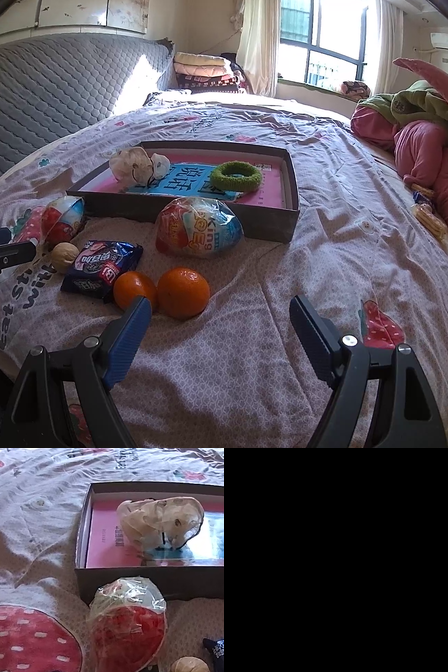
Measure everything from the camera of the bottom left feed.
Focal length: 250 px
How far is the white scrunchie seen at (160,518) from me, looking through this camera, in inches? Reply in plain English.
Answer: Relative to the camera, the white scrunchie seen at (160,518) sits at a depth of 9.4 inches.
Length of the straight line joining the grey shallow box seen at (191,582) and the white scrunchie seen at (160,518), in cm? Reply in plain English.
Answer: As the crow flies, the grey shallow box seen at (191,582) to the white scrunchie seen at (160,518) is 7.1 centimetres.
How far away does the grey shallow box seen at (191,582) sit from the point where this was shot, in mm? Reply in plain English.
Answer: The grey shallow box seen at (191,582) lies at roughly 206 millimetres from the camera.
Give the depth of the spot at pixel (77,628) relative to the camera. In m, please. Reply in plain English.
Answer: The spot at pixel (77,628) has a depth from the camera of 0.186 metres.
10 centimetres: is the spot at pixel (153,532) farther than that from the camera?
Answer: Yes.
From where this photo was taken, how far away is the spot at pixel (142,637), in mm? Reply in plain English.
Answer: From where the picture was taken, the spot at pixel (142,637) is about 140 millimetres away.
